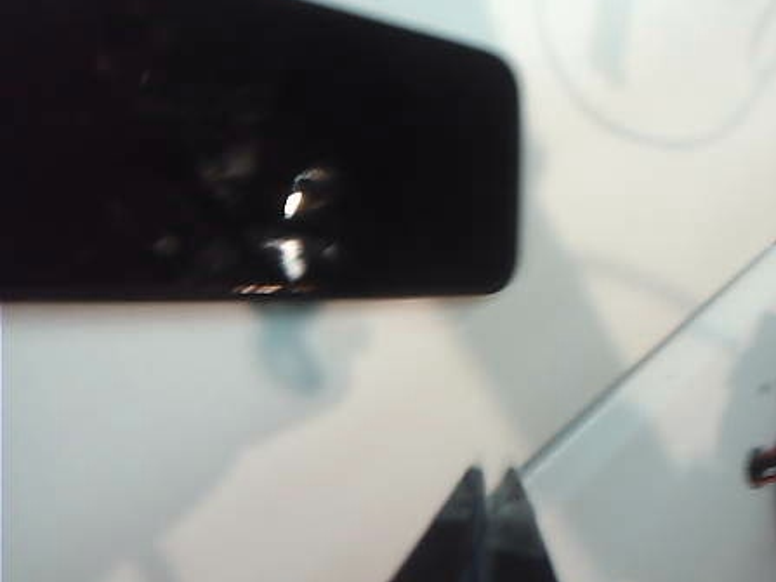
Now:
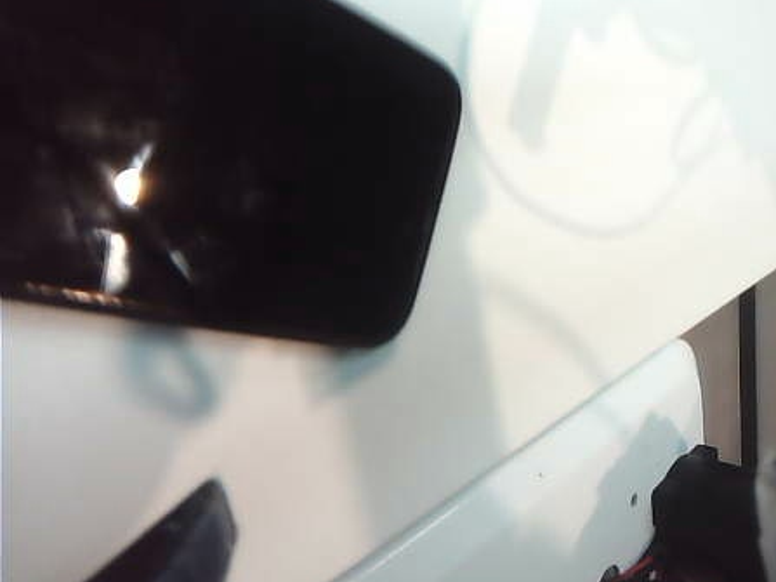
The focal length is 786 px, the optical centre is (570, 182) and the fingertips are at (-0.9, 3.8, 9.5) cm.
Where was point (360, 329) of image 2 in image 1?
[476, 280]
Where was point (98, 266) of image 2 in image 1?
[278, 266]
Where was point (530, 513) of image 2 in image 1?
[668, 410]
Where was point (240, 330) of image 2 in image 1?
[373, 296]
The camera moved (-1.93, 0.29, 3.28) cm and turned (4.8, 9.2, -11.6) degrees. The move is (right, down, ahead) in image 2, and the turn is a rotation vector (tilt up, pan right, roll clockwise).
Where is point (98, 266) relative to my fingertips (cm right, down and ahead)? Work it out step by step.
In image 1: (278, 266)
Lens distortion: small
Without the rotation = (278, 266) rotated by (-4.8, -9.2, 11.6) degrees = (101, 263)
Disparity in x = 101 - 98 = 3 px, too small to triangulate
Depth by eye ≈ 14.5 cm
Right of the camera = (x - centre x) · depth / focal length = (98 - 570) · 14.5 / 786 = -8.7 cm
Down from the camera = (y - centre y) · depth / focal length = (266 - 182) · 14.5 / 786 = 1.5 cm
From the fingertips = (right, down, depth) - fingertips = (-8.7, 1.5, 14.5) - (-0.9, 3.8, 9.5) = (-7.8, -2.3, 5.0) cm
Between the fingers? no
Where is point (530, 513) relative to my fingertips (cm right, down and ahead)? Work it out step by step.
In image 1: (668, 410)
Lens distortion: small
Without the rotation = (668, 410) rotated by (-4.8, -9.2, 11.6) degrees = (487, 485)
Disparity in x = 487 - 530 = -43 px
Pixels from centre = 487 - 570 = -83 px
Depth = (focal length · move right - pixels from centre · move ahead) / disparity = (786 · (-1.93) - (-83) · 3.28) / (-43) = (-1516.98 - (-272.24)) / (-43) = -1244.74 / (-43) = 28.9 cm
Right of the camera = (x - centre x) · depth / focal length = (530 - 570) · 28.9 / 786 = -1.5 cm
Down from the camera = (y - centre y) · depth / focal length = (513 - 182) · 28.9 / 786 = 12.2 cm
From the fingertips = (right, down, depth) - fingertips = (-1.5, 12.2, 28.9) - (-0.9, 3.8, 9.5) = (-0.6, 8.4, 19.4) cm
Between the fingers? no
